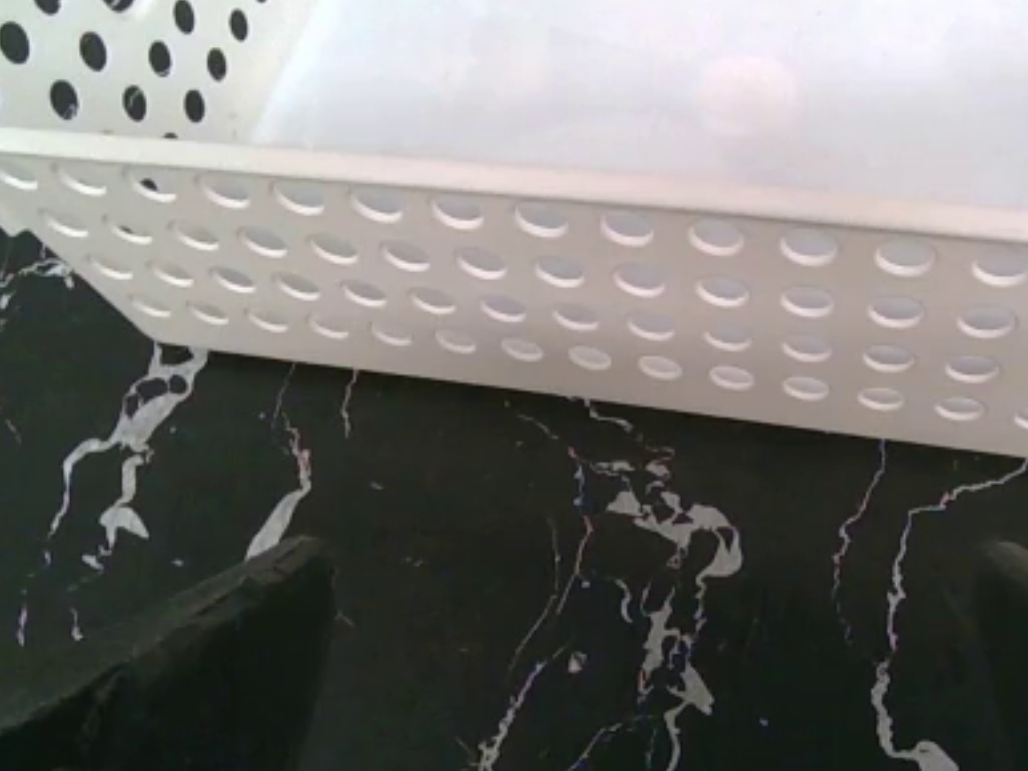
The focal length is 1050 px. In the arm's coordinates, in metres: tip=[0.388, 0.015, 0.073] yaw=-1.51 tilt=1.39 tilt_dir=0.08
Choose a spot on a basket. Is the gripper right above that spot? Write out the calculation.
Basket: pixel (1013, 123)
Where the gripper would land: (679, 694)
Offset right in the image ≈ 0.084 m
Offset up in the image ≈ 0.139 m
Image right, in the arm's axes = (cos(yaw), sin(yaw)) = (cos(-1.51), sin(-1.51)) = (0.061, -0.998)
Image up, in the arm's axes = (-sin(yaw), cos(yaw)) = (0.998, 0.061)
Move = offset right × image right + offset up × image up = 0.084 × (0.061, -0.998) + 0.139 × (0.998, 0.061) = (0.144, -0.075) m
Goal = tip + move = (0.388, 0.015) + (0.144, -0.075) = (0.532, -0.060) m
Distance to move = √(0.144² + (-0.075)²) = 0.162 m
Lined up (within 0.02 m)? 0.162 ≥ 0.02, so no
